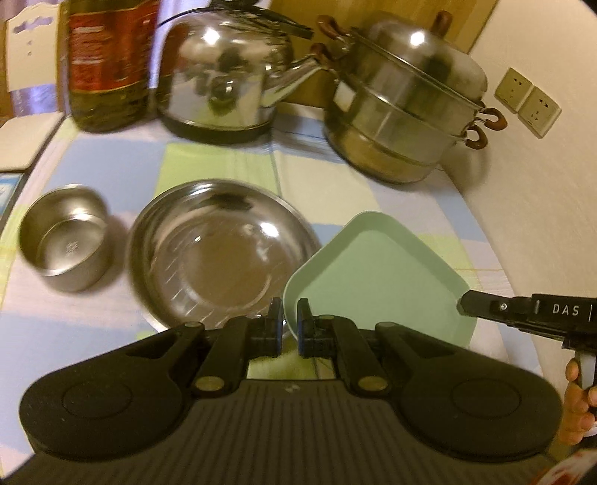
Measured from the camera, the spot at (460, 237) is 48 cm away.
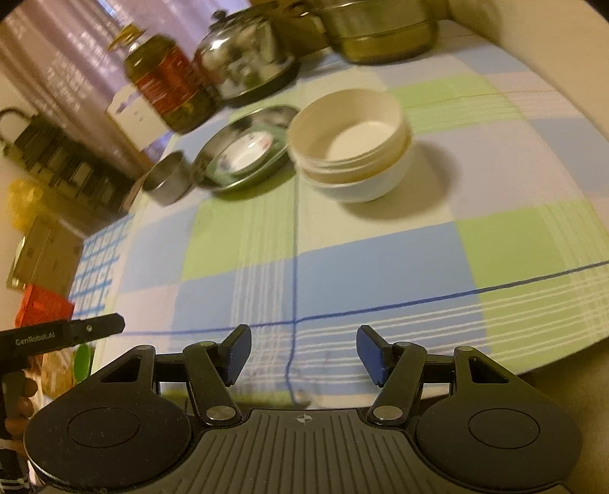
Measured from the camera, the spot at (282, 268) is 32 cm away.
